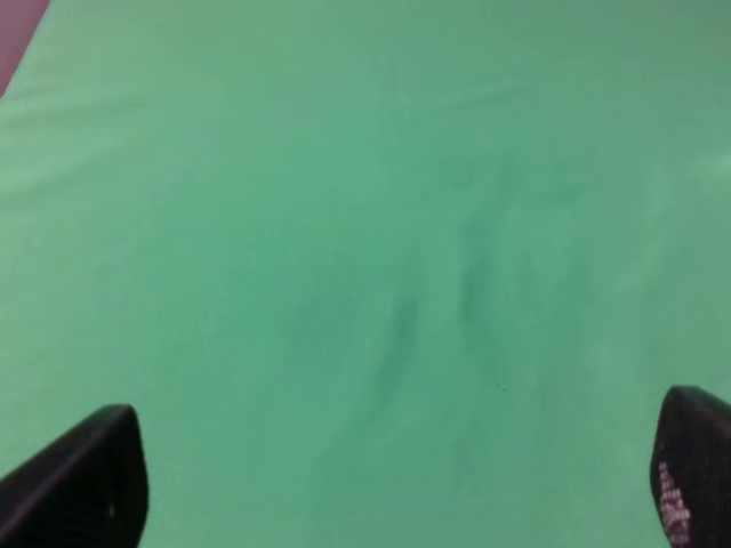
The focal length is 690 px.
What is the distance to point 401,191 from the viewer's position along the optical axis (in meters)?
0.433

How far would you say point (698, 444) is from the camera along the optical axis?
99mm

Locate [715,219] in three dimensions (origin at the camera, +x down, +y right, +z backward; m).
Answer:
(-0.031, 0.218, -0.436)

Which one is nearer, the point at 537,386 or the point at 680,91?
the point at 537,386

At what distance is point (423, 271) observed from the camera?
404mm

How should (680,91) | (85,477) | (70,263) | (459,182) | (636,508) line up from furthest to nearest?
(680,91) > (459,182) > (70,263) > (636,508) > (85,477)

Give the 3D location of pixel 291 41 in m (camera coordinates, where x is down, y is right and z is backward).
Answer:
(-0.162, -0.051, -0.494)

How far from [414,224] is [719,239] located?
0.613ft

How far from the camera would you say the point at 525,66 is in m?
0.496

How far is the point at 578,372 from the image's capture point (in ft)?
1.238

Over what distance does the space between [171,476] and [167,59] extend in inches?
11.17

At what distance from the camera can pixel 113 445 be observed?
9.8cm

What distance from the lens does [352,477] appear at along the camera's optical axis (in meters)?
0.341

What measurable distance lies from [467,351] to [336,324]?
7.3cm

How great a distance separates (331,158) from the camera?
1.453 ft

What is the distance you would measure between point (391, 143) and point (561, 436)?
0.210 metres

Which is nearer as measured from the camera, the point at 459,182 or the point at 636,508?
the point at 636,508

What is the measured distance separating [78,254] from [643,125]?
1.214ft

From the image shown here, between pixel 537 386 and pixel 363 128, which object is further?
pixel 363 128

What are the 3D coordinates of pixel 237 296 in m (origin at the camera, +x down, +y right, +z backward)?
(0.015, -0.071, -0.388)

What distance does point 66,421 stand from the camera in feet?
1.139

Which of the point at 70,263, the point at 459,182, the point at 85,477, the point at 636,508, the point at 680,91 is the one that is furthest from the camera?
the point at 680,91
